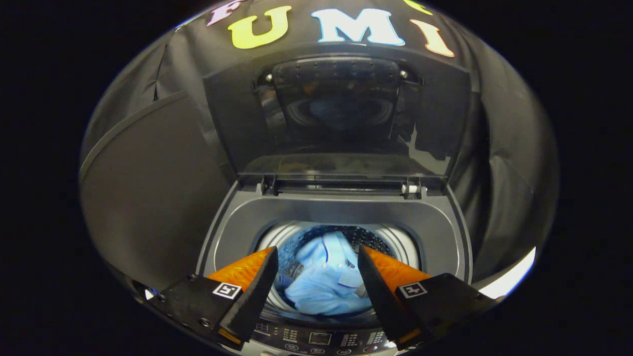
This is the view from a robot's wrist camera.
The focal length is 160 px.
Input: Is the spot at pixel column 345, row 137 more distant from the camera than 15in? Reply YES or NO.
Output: NO
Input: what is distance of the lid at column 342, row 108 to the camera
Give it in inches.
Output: 7.2in
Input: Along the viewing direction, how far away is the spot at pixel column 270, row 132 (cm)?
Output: 22.8cm
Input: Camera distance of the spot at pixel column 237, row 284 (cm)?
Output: 7.0cm
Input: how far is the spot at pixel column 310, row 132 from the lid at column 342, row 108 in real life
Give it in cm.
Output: 6.1cm
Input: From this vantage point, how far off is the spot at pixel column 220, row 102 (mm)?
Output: 184mm
